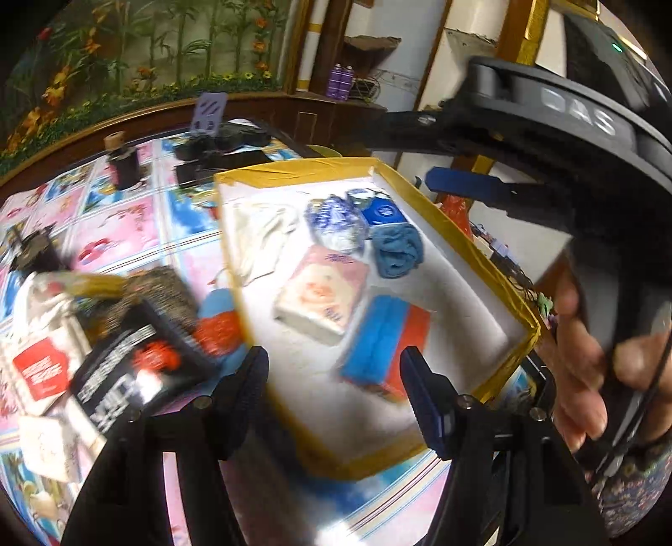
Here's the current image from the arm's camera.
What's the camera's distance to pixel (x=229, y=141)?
I'd say 0.400 m.
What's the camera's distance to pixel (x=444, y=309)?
I'd say 0.238 m.
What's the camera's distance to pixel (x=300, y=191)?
I'd say 0.331 m.
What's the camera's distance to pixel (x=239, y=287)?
I'd say 0.215 m.
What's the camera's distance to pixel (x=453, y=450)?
I'd say 0.062 m.
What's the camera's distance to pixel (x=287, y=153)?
I'd say 0.441 m.
